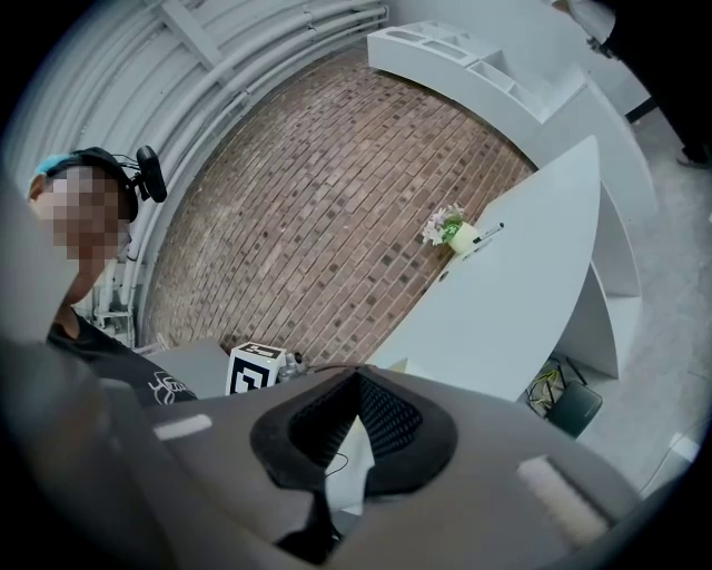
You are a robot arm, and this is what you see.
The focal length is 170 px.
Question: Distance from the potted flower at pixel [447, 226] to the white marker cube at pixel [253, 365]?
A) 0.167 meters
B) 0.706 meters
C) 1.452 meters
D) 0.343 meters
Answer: B

